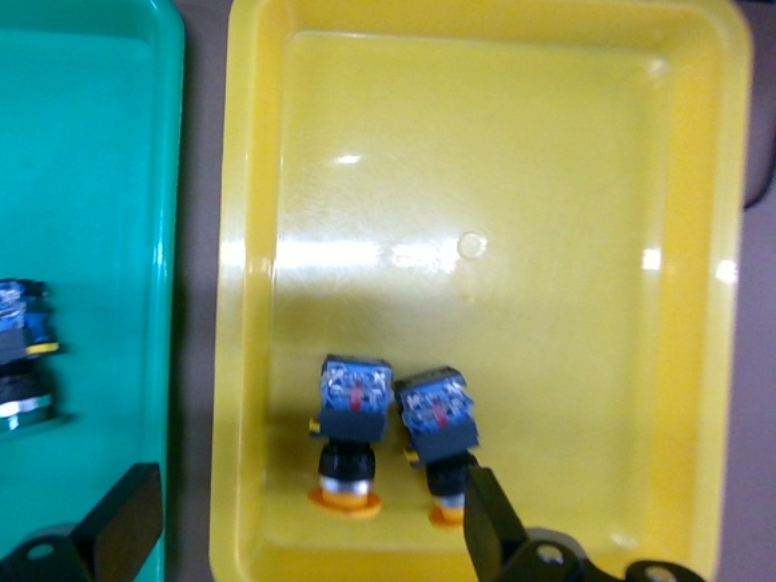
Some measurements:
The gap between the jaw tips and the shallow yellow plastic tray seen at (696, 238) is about 0.241 m.
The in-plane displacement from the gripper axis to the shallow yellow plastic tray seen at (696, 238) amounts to 0.196 m right and 0.075 m up.
